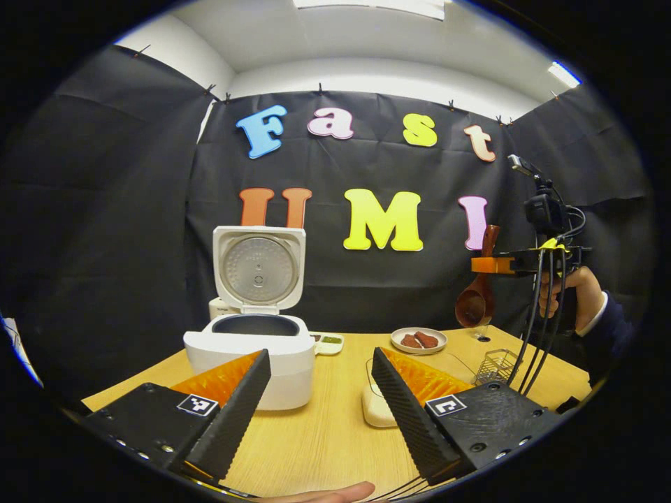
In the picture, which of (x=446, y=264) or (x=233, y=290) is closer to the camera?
(x=233, y=290)

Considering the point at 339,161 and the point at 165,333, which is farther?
the point at 339,161

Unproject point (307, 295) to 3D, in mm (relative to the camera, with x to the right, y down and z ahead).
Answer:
(-122, 219, 946)

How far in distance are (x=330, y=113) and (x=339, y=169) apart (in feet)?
1.356

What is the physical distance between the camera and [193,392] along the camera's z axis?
0.070m

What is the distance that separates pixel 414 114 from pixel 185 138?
1.239m

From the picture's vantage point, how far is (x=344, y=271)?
0.964 meters

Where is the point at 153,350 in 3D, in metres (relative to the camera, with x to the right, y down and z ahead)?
(-0.763, 0.473, 0.611)

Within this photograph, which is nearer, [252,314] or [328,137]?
[252,314]

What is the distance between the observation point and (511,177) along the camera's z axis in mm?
967

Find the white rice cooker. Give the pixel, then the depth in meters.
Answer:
(251, 345), 0.304 meters

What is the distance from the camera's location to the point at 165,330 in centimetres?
70.0

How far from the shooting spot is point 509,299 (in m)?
0.928

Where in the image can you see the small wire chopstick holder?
[498, 365]

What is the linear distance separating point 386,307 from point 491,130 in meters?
1.442

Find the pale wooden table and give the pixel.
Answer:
(316, 440)

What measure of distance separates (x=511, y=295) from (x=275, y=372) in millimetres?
1242

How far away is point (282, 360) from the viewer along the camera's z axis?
0.297 m

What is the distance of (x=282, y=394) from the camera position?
30.5 centimetres

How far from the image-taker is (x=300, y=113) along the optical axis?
981 millimetres
